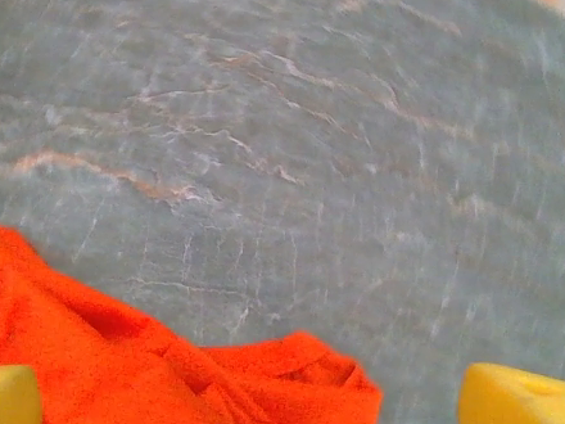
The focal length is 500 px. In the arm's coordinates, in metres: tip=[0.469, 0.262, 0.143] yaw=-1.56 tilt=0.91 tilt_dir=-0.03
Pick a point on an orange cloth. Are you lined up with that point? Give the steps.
Orange cloth: pixel (161, 423)
Spot straight below the gripper: (235, 418)
Offset right in the image ~ -0.023 m
Offset up in the image ~ -0.004 m
Image right, in the arm's axes = (cos(yaw), sin(yaw)) = (cos(-1.56), sin(-1.56)) = (0.011, -1.000)
Image up, in the arm's axes = (-sin(yaw), cos(yaw)) = (1.000, 0.011)
Move = offset right * image right + offset up * image up = -0.023 * (0.011, -1.000) + (-0.004) * (1.000, 0.011) = (-0.004, 0.023) m
Target = tip + move = (0.469, 0.262) + (-0.004, 0.023) = (0.465, 0.285) m
Distance to move = sqrt((-0.004)**2 + 0.023**2) = 0.023 m
Lined up (within 0.02 m)? 0.023 >= 0.02, so no
